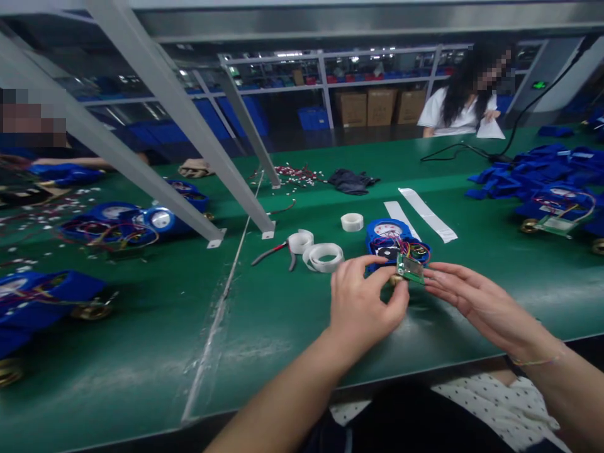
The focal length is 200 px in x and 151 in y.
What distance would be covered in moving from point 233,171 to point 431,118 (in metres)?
1.379

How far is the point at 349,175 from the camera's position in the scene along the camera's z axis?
67.6 cm

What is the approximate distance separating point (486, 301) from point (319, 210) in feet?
1.675

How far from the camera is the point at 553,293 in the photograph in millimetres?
252

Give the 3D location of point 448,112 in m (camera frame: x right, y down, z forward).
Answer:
(0.881, -0.925, 1.026)

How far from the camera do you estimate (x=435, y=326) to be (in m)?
0.286

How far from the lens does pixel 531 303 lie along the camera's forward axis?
25.3 centimetres

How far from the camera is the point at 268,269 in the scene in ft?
1.562

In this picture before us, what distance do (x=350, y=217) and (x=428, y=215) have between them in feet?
0.755

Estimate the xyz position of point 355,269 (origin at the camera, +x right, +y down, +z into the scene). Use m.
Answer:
(0.071, 0.076, 0.247)

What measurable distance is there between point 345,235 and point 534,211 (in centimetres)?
47.7

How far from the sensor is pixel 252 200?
49.6cm

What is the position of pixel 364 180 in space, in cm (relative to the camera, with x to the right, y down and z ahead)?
(21.9, -21.4, 65.9)

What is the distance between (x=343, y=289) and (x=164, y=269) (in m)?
0.497

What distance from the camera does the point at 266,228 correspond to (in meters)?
0.578

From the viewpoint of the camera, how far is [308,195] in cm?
71.3

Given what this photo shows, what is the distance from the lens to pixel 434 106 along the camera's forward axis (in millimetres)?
1054

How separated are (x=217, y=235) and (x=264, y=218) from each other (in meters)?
0.156
